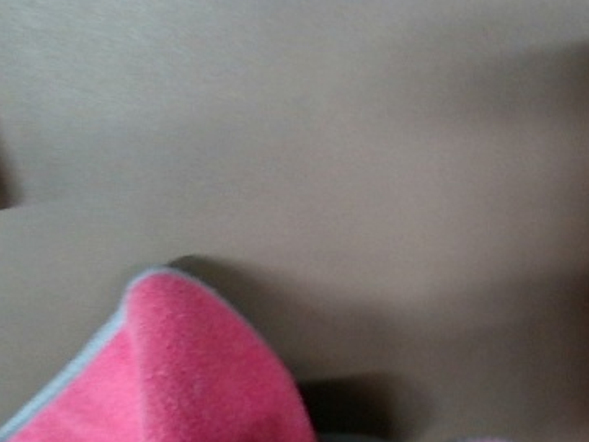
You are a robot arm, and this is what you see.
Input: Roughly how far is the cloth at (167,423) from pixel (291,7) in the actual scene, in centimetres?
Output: 12.7cm.
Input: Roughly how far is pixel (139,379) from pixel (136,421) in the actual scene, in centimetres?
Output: 5.2cm.
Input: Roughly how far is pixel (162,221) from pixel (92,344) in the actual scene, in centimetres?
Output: 5.9cm.
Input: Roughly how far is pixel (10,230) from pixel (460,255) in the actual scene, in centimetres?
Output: 16.1cm.
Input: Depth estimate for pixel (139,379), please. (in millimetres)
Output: 189mm.
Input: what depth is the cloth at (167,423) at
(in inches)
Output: 6.6in.
